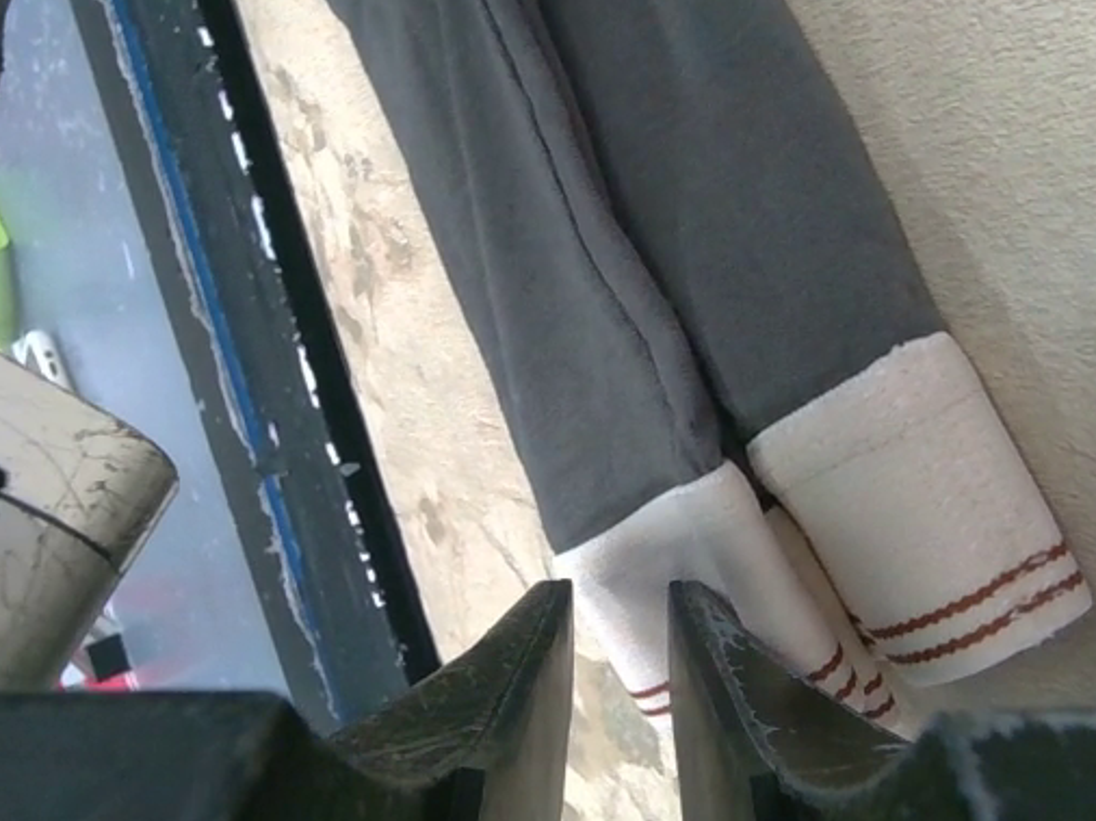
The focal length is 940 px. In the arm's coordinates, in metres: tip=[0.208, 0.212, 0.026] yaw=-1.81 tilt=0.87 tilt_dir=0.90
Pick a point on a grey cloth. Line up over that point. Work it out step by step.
Grey cloth: at (668, 228)
Where the gripper would land: (630, 587)
Error right in the picture ~ -0.004 m
Error up in the picture ~ 0.055 m
Picture right, in the arm's axes = (cos(yaw), sin(yaw)) = (cos(-1.81), sin(-1.81)) = (-0.237, -0.972)
Picture up, in the arm's axes = (-sin(yaw), cos(yaw)) = (0.972, -0.237)
Move = error right * picture right + error up * picture up = -0.004 * (-0.237, -0.972) + 0.055 * (0.972, -0.237) = (0.054, -0.009) m
New position = tip + move = (0.208, 0.212) + (0.054, -0.009) = (0.262, 0.203) m
Length of the move = sqrt(0.054**2 + (-0.009)**2) = 0.055 m
Lined up to begin with (within 0.02 m)? 0.055 >= 0.02, so no
